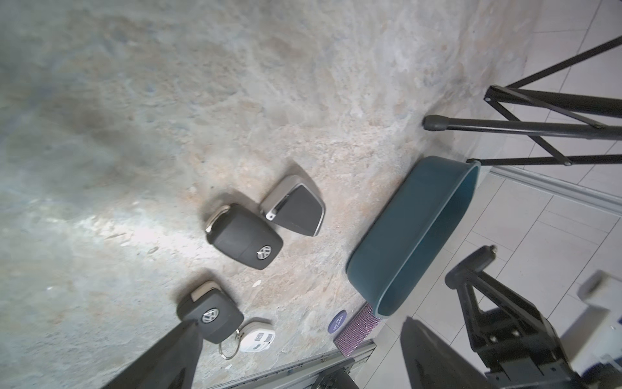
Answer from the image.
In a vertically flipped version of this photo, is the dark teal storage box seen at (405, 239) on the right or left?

right

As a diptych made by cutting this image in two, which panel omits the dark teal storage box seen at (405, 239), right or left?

left

